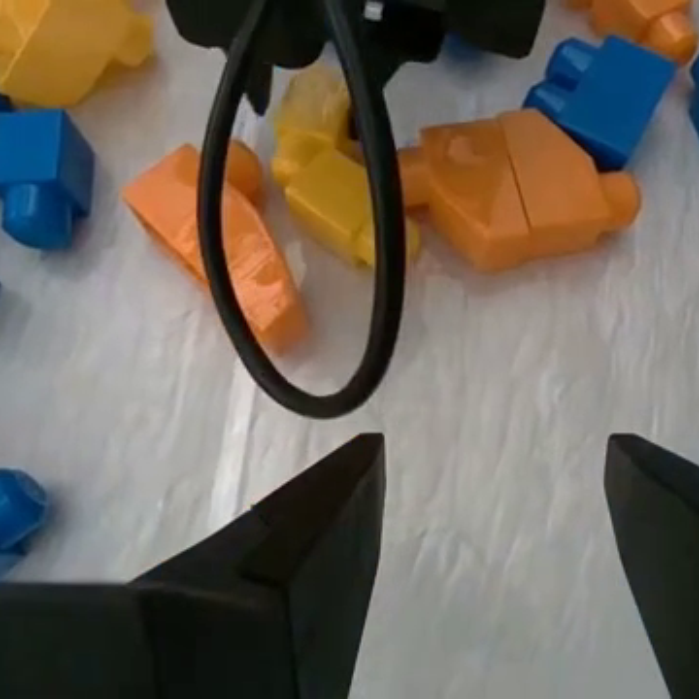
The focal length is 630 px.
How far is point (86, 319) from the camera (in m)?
0.286
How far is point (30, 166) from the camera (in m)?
0.273
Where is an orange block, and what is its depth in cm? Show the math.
Pixel: (519, 197)
Opposite edges: (505, 113), (533, 258)
Size in the image = √((533 - 505)² + (258 - 113)²) = 148 px
True size ≈ 6.9 cm
Depth = focal length · true size / size in the image = 630 · 6.9 / 148 = 29.4 cm
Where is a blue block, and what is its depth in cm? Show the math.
Pixel: (597, 96)
Opposite edges: (548, 68), (649, 122)
Size in the image = √((649 - 548)² + (122 - 68)²) = 115 px
True size ≈ 5.8 cm
Depth = focal length · true size / size in the image = 630 · 5.8 / 115 = 31.8 cm
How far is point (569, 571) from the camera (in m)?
0.259
